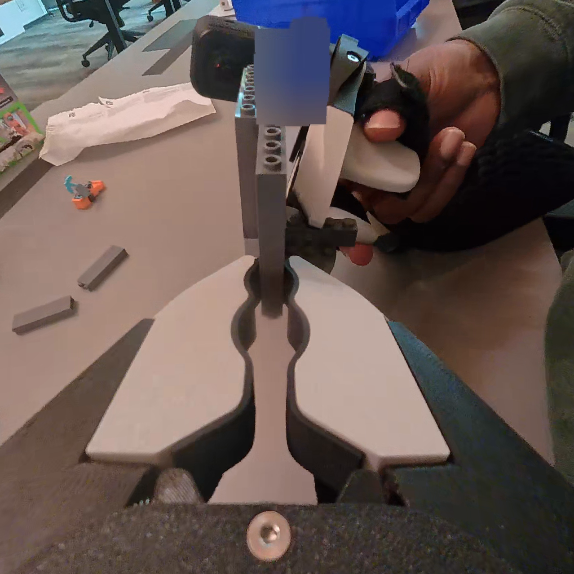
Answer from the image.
closer: the spot at pixel 440,507 or the spot at pixel 264,1 - the spot at pixel 440,507
the spot at pixel 380,289 to the spot at pixel 176,320 depth separation - 18 centimeters
the spot at pixel 0,421 z-depth - 25 centimeters
the spot at pixel 10,410 to the spot at pixel 176,320 dist - 24 centimeters
the spot at pixel 10,410 depth estimate - 25 centimeters
the spot at pixel 69,346 depth estimate - 28 centimeters
